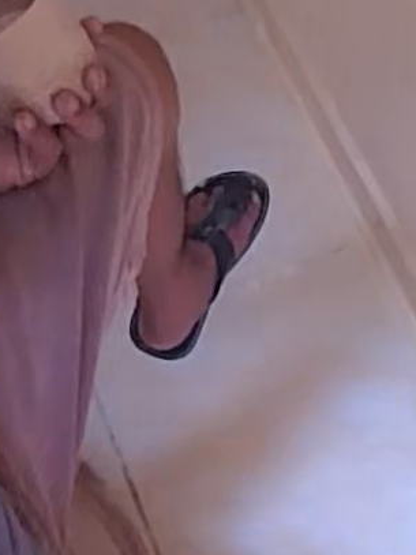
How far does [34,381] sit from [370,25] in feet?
2.290

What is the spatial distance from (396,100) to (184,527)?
581mm

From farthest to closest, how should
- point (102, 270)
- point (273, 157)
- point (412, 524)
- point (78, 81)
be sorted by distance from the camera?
point (273, 157) → point (412, 524) → point (102, 270) → point (78, 81)

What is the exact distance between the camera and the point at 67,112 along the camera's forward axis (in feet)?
1.944

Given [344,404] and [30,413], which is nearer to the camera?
[30,413]

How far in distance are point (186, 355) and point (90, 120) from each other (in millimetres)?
572

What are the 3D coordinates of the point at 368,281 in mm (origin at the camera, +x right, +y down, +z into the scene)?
(209, 5, 1177)

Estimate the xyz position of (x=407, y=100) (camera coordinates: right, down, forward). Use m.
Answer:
(0.248, -0.221, 1.121)

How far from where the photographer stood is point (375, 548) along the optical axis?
108.0 centimetres

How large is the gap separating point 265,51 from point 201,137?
0.144 m

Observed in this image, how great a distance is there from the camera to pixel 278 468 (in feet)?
3.648

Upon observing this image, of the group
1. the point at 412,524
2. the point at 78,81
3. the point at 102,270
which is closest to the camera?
the point at 78,81

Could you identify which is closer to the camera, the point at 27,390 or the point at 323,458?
the point at 27,390

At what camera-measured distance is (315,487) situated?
1.102 m

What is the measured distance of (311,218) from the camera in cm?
120.4

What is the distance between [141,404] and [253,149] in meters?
0.365

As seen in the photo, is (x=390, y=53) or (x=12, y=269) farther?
(x=390, y=53)

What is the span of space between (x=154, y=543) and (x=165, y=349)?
0.762 ft

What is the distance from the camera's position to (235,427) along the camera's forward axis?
1134 mm

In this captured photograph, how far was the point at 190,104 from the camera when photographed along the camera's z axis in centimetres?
123.0

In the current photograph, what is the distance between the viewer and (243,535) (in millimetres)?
1090

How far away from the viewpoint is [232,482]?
111.0cm

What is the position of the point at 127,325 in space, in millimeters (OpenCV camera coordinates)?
(-100, 60, 1160)
